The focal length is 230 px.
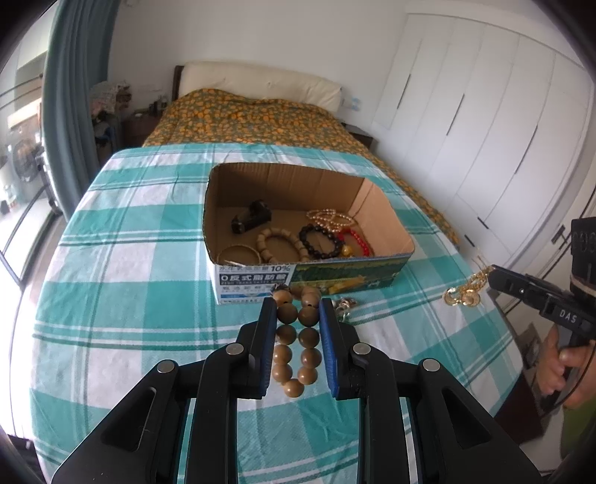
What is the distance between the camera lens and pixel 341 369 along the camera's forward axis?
70 millimetres

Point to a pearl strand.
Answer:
(330, 218)

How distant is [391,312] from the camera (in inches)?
12.95

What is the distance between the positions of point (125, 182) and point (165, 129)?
1.34 meters

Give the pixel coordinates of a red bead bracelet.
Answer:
(360, 242)

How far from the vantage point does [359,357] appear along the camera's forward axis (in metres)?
0.07

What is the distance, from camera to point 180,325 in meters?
0.24

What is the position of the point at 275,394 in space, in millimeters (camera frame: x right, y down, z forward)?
(-23, 161, 212)

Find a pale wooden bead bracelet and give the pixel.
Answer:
(278, 244)

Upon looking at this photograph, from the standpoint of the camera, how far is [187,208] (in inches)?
15.33

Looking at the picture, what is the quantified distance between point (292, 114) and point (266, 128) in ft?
1.36

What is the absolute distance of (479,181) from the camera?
1454 mm

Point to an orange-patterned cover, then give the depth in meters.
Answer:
(261, 119), 1.749 meters

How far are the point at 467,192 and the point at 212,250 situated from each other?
7.030ft

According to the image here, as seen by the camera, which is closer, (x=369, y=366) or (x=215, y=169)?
(x=369, y=366)

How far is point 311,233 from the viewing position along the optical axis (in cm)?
41.0

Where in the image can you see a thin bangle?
(238,255)

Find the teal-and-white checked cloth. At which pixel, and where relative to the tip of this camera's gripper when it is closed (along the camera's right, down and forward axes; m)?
[123,305], offset (-0.224, 0.042, 0.100)

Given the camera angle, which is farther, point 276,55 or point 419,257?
point 276,55

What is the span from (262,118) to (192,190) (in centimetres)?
165.8

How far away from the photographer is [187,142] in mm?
1268

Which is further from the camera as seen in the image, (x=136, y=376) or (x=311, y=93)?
(x=311, y=93)

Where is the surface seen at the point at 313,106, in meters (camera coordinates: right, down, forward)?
(0.181, -1.439, 2.052)
